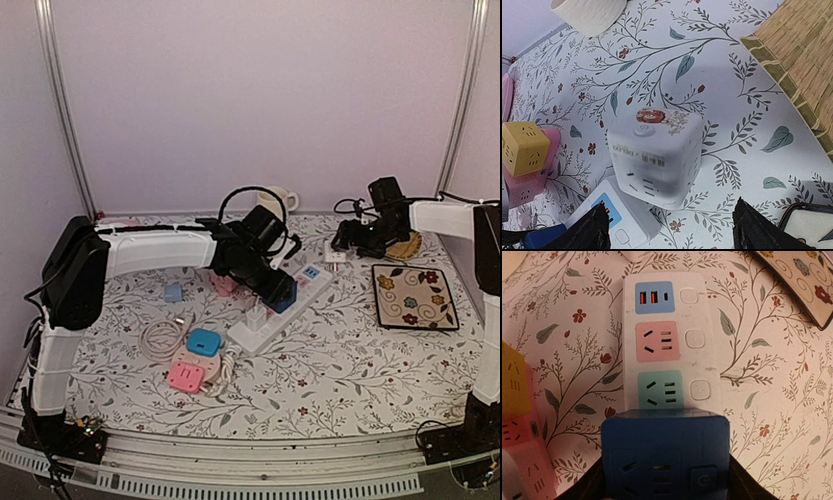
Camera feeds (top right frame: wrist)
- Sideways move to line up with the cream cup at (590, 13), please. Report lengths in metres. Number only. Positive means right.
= -0.108
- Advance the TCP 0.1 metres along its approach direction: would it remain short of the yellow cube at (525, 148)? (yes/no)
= No.
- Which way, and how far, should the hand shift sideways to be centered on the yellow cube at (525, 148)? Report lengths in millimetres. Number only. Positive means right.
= -187
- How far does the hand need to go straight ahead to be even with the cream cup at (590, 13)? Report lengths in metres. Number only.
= 0.178
